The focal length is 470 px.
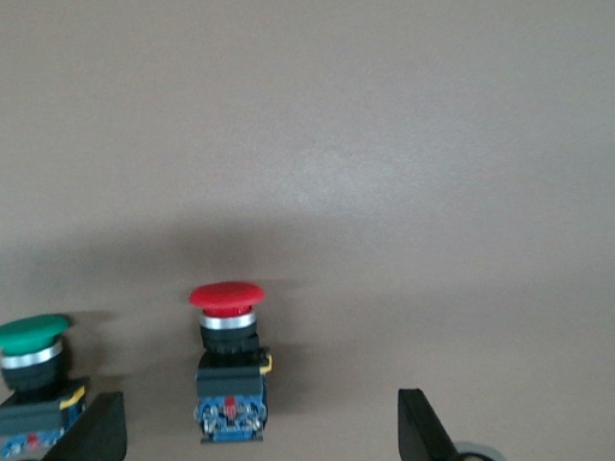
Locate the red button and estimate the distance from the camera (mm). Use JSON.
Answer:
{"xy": [228, 364], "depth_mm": 240}

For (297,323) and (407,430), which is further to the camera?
(297,323)

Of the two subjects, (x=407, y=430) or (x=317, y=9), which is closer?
(x=407, y=430)

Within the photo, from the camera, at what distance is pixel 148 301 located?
260 mm

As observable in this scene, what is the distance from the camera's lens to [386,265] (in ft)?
0.88

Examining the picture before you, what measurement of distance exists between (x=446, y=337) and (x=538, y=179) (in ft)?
0.35

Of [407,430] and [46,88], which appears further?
[46,88]

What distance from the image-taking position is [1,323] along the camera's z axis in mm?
254

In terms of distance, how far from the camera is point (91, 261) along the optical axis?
0.26 meters

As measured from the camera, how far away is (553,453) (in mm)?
279

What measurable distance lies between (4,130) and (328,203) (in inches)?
7.26

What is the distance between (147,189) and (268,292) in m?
0.09

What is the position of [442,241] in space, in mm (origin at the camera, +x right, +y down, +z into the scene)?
(77, 7, 269)

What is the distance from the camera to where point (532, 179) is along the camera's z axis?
0.27 metres

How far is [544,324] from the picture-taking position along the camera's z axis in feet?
0.90

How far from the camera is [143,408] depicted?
0.26 meters

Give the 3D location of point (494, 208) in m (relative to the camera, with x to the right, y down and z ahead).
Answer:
(0.107, -0.013, 0.270)
